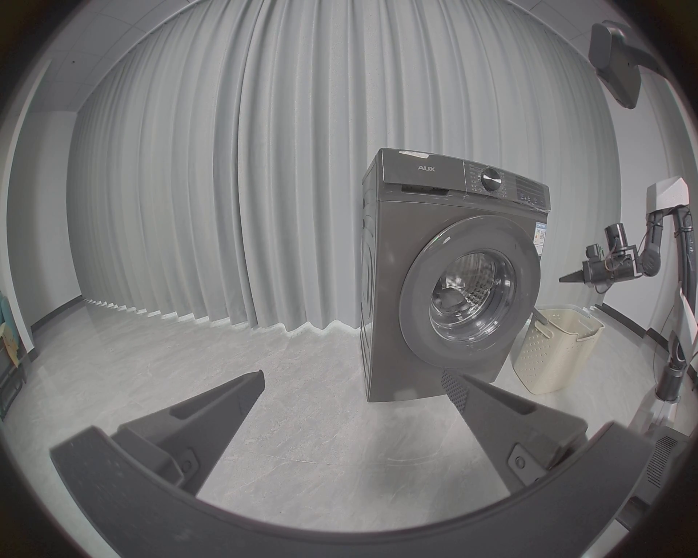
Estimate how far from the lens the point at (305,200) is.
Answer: 90.1 centimeters
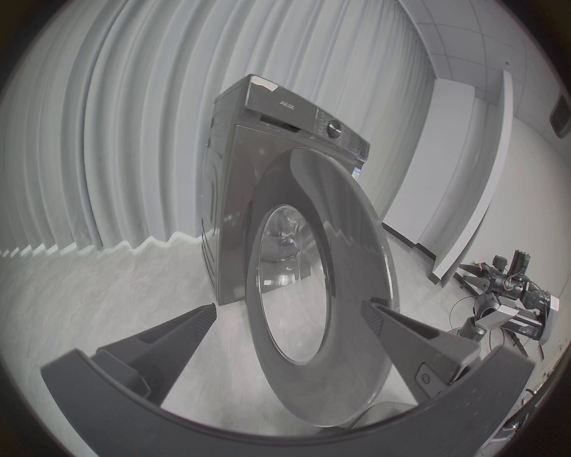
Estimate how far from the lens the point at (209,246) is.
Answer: 60.5 centimeters
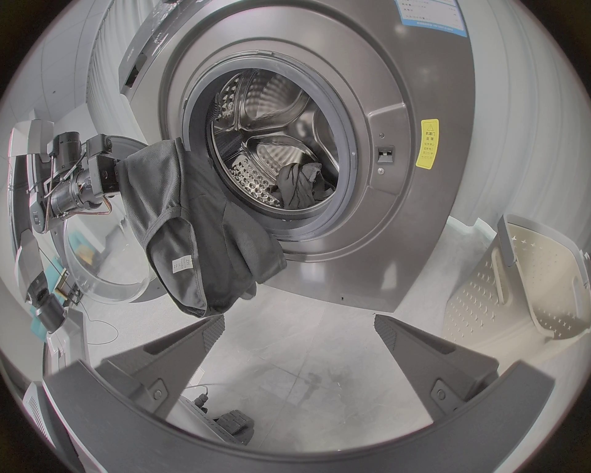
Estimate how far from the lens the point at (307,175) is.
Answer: 38.0 centimeters
